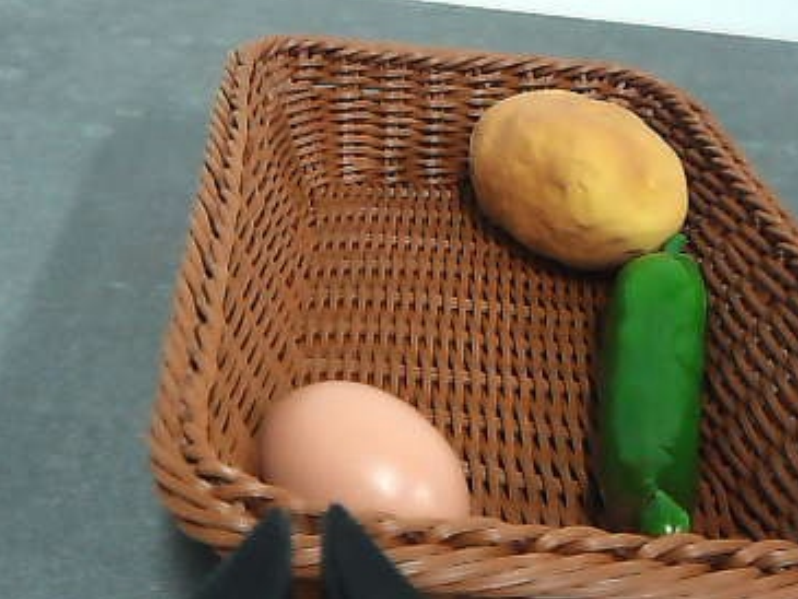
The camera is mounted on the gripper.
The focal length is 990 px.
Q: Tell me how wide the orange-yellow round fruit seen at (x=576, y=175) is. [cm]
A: 8.6 cm.
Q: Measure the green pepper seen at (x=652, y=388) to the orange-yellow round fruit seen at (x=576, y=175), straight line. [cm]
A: 9.3 cm.
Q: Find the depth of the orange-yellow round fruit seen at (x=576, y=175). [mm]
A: 353 mm.
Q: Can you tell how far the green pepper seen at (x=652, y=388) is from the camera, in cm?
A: 29.2 cm.
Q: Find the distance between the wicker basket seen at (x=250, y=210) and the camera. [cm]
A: 32.0 cm.
